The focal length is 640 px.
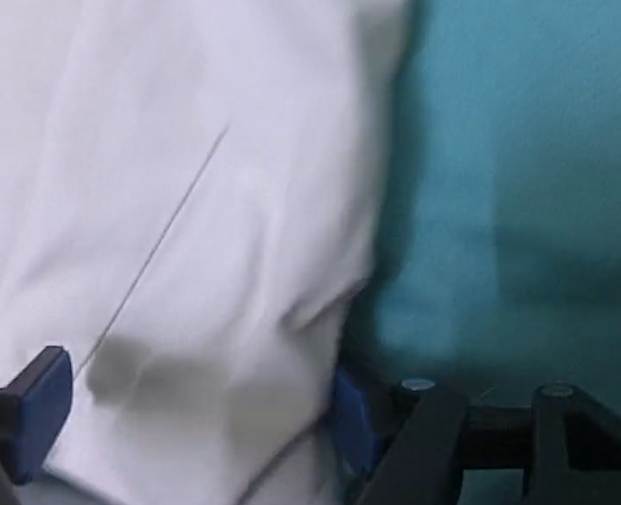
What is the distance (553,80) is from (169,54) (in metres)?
0.100

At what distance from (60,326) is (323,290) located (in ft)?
0.268

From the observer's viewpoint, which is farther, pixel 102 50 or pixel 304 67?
pixel 102 50

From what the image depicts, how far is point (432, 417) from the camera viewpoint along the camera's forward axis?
90 mm

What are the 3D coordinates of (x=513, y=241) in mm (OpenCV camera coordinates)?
(50, -2, 153)

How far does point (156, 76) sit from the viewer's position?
162 mm

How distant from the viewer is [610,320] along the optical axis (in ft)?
0.482

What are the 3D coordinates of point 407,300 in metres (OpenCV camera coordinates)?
(0.025, 0.012, 0.161)

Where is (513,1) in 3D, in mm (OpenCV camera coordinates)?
(54, -63, 151)

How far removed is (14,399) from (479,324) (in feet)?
0.359

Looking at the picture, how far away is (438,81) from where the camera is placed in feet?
0.513

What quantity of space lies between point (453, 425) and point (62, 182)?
0.131 meters

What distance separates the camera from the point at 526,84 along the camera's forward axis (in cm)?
15.1

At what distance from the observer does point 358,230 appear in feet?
0.478

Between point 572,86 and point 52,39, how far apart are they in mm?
149

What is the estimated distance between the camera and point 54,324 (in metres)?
0.176

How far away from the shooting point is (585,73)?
5.82 inches

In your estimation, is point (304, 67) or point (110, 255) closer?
point (304, 67)

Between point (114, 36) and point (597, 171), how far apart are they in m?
0.133

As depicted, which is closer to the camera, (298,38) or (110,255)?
(298,38)

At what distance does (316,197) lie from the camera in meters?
0.143
